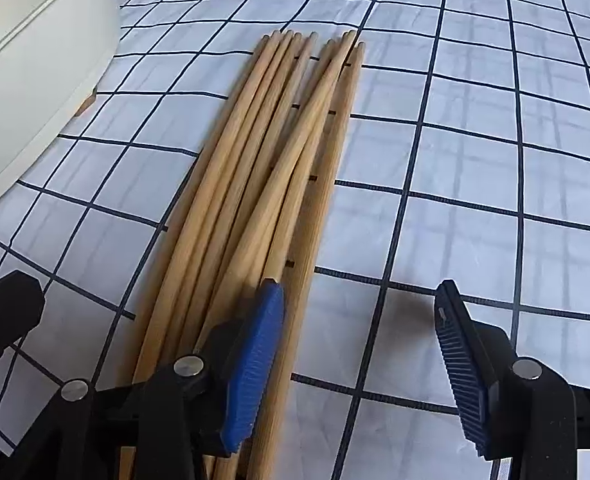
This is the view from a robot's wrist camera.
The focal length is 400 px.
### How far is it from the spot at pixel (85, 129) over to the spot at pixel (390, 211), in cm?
18

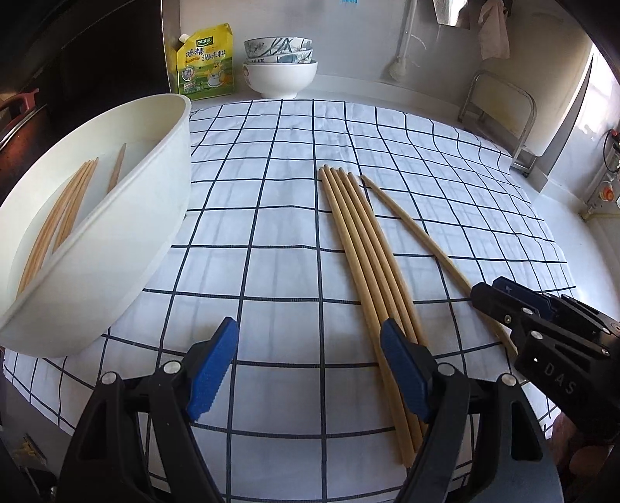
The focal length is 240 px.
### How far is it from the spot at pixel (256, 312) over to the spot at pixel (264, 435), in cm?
7

